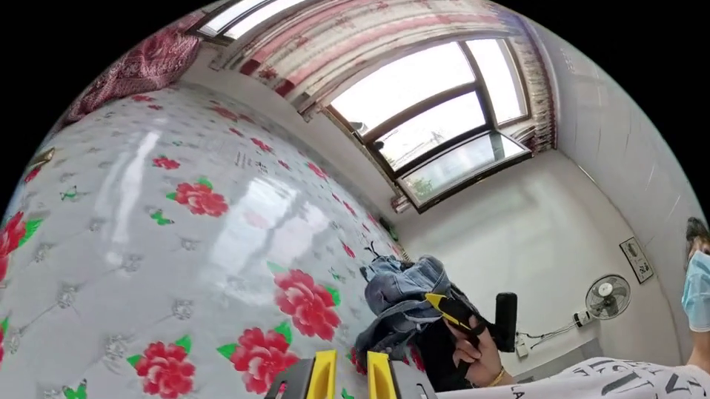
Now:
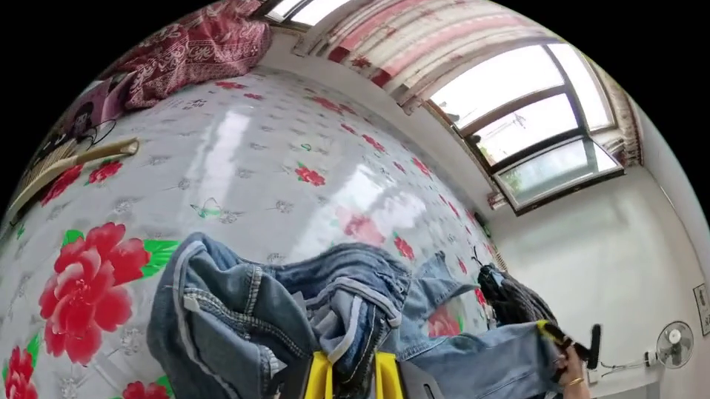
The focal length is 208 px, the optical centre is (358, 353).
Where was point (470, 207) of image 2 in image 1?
[374, 213]
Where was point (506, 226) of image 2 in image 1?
[411, 227]
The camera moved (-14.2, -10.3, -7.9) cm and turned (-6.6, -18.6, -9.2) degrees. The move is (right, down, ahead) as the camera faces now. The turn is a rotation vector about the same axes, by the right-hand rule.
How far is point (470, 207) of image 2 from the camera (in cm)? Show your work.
Match in image 1: (374, 213)
Lens distortion: too large to triangulate
Depth by eye ≈ 153.9 cm
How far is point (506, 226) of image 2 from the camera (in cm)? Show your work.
Match in image 1: (411, 227)
Lens distortion: too large to triangulate
Depth by eye ≈ 153.6 cm
